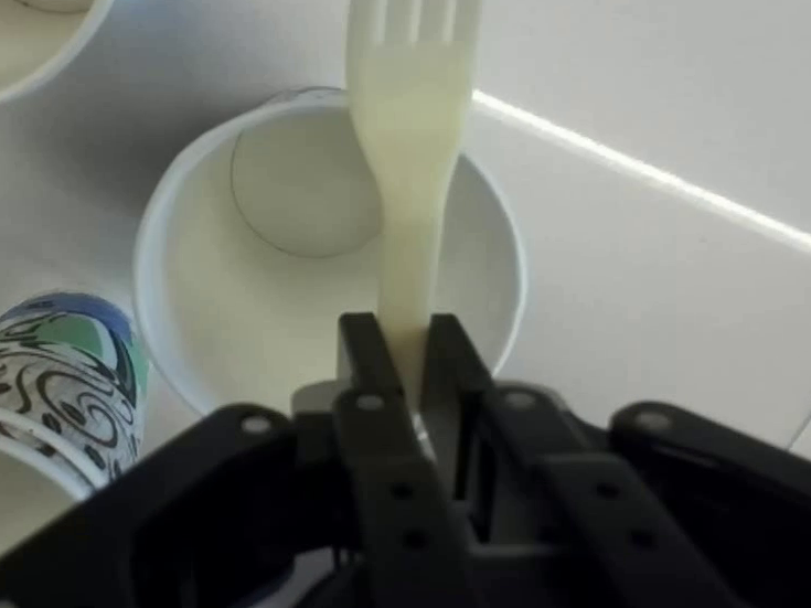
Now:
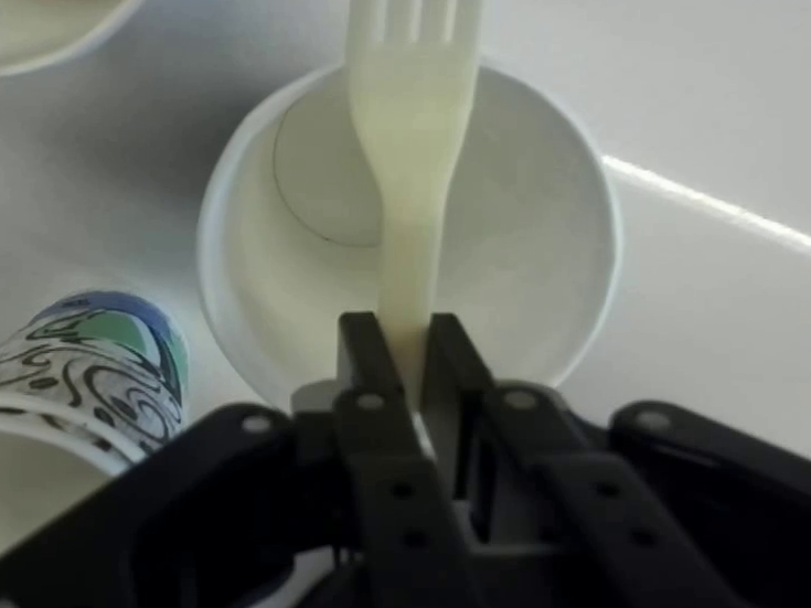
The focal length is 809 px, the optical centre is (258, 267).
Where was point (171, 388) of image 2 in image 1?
[125, 391]
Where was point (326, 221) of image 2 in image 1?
[280, 232]
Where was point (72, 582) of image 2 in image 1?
on the gripper
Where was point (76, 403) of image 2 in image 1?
[26, 409]
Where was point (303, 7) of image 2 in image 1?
[262, 27]
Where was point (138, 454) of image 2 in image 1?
[85, 458]
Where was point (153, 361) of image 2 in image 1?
[109, 364]
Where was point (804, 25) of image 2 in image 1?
[740, 58]
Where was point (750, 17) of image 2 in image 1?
[689, 48]
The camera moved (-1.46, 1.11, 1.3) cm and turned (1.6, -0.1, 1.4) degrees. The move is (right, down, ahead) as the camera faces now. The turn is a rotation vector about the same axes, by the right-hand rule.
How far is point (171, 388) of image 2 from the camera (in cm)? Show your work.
Match in image 1: (125, 391)
Lens distortion: small
Corrected for the turn = (125, 391) rotated by (-1.6, 0.1, -1.4) degrees = (129, 417)
Parallax in x = 129 - 171 = -42 px
Pixels from centre = 129 - 258 = -129 px
Depth = (focal length * move right - pixels from centre * move ahead) / parallax = (809 * (-1.46) - (-129) * 1.3) / (-42) = (-1181.14 - (-167.7)) / (-42) = -1013.44 / (-42) = 24.1 cm
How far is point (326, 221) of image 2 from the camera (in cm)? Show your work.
Match in image 1: (280, 232)
Lens distortion: small
Corrected for the turn = (280, 232) rotated by (-1.6, 0.1, -1.4) degrees = (281, 254)
Parallax in x = 281 - 326 = -45 px
Pixels from centre = 281 - 258 = 23 px
Depth = (focal length * move right - pixels from centre * move ahead) / parallax = (809 * (-1.46) - 23 * 1.3) / (-45) = (-1181.14 - 29.9) / (-45) = -1211.04 / (-45) = 26.9 cm
